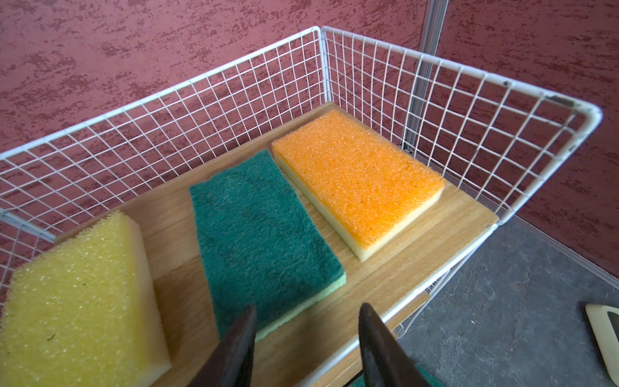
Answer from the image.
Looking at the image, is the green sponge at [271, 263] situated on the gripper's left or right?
left
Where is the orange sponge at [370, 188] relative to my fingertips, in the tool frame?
4.3 centimeters to the right, then 2.6 centimeters up, then 6.6 centimeters forward
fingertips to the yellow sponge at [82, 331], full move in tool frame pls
11.5 centimeters to the left, then 2.3 centimeters down, then 1.0 centimeters forward
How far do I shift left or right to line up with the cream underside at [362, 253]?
3.3 centimeters to the right
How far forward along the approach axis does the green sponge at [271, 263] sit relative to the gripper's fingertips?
3.0 centimeters
